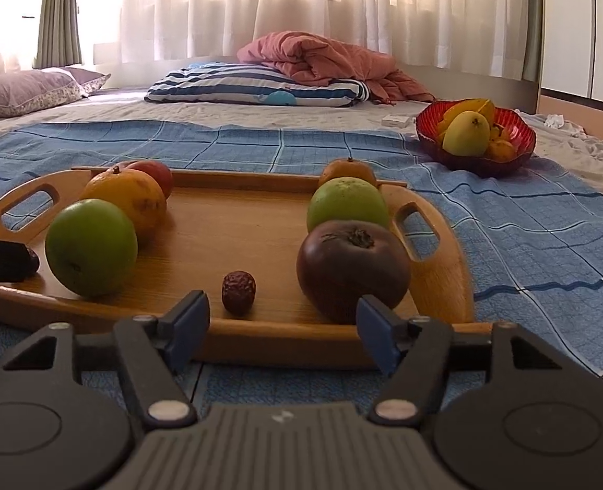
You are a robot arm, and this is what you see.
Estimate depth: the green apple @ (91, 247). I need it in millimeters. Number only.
197
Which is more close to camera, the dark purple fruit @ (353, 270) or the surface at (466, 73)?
dark purple fruit @ (353, 270)
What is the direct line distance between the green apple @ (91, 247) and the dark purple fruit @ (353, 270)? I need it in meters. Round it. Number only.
0.14
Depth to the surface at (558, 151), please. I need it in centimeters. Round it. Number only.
73
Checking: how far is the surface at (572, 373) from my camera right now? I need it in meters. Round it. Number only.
0.06
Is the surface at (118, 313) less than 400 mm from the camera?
Yes
